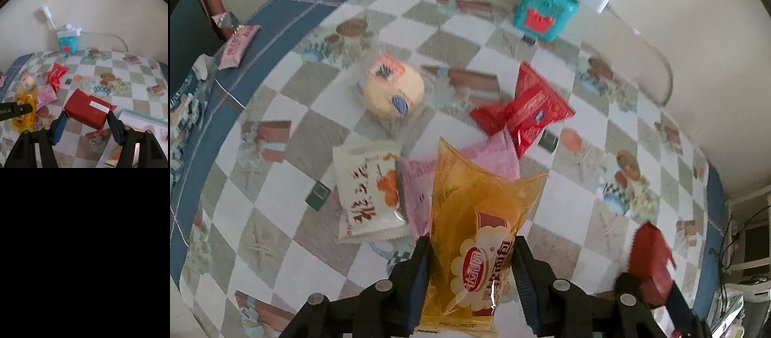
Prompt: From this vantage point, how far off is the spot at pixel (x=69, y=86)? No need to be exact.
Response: Roughly 253 millimetres from the viewpoint.

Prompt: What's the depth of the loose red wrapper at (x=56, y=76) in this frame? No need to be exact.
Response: Roughly 230 millimetres from the viewpoint.

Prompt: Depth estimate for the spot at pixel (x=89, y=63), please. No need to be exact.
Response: 316 millimetres or so.

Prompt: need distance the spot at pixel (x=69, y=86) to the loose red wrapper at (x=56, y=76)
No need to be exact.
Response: Somewhere around 52 millimetres.

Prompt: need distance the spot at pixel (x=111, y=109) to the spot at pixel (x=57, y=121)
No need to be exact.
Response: 75 millimetres or so.

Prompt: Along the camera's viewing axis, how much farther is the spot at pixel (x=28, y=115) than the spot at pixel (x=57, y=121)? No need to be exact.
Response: by 41 millimetres

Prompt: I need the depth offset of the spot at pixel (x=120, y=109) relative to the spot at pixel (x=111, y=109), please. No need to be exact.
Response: Roughly 86 millimetres farther from the camera.

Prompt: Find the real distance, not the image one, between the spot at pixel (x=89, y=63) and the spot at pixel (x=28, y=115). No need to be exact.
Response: Close to 279 millimetres.

